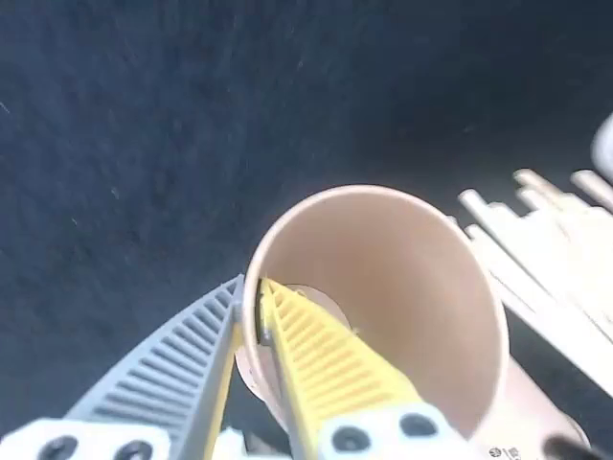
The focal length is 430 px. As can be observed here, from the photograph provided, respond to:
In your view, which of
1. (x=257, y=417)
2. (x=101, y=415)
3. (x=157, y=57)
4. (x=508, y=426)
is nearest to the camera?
(x=101, y=415)

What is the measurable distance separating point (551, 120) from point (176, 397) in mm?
194

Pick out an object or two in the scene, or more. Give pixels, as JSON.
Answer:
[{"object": "tan paper cup", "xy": [383, 288]}]

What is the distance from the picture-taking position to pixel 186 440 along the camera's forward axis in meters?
0.075

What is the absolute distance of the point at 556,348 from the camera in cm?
25.1

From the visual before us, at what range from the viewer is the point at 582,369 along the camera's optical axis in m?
0.259

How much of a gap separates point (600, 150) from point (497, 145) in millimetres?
49

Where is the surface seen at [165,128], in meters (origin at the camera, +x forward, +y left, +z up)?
(0.192, 0.057, 0.042)

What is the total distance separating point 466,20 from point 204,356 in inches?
6.41

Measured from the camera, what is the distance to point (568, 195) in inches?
8.32

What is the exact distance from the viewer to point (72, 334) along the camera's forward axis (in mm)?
241

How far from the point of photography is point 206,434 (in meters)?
0.088

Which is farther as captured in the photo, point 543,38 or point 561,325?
point 561,325

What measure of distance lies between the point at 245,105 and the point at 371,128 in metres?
0.056

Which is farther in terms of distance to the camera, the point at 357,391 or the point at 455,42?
the point at 455,42

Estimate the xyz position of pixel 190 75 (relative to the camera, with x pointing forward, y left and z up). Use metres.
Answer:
(0.182, 0.044, 0.062)

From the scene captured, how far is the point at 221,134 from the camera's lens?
19.4cm

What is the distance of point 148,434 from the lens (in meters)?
0.071
